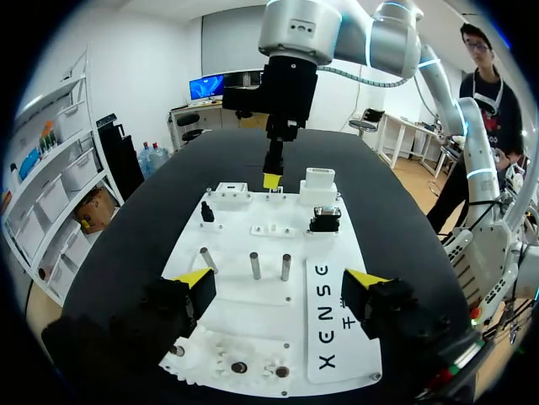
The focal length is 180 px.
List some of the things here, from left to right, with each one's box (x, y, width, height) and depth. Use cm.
plastic water bottle: [137, 142, 17, 37], 148.9 cm
plastic water bottle: [149, 143, 20, 28], 153.8 cm
white assembly board: [160, 183, 222, 214], 14.5 cm
black office chair: [176, 113, 28, 30], 192.0 cm
computer monitor: [189, 75, 35, 25], 231.9 cm
metal peg: [200, 247, 18, 27], 16.2 cm
metal peg: [249, 252, 12, 28], 15.9 cm
metal peg: [281, 254, 10, 28], 15.6 cm
white connector block: [299, 168, 39, 39], 27.6 cm
black office chair: [349, 108, 36, 30], 169.0 cm
white desk: [376, 114, 64, 62], 164.1 cm

